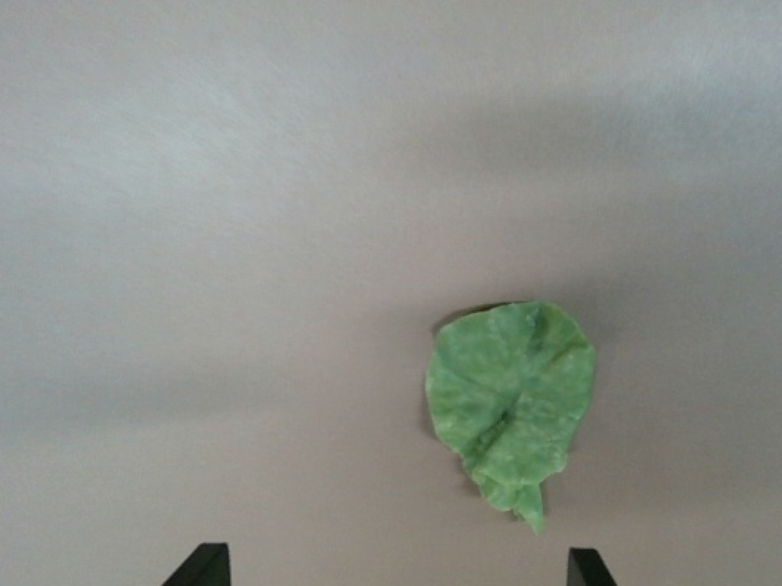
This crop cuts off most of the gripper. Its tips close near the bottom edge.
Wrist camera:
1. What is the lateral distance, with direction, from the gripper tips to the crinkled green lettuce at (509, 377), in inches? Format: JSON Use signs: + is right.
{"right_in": 2.1}
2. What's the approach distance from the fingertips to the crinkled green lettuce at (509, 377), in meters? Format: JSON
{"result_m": 0.181}
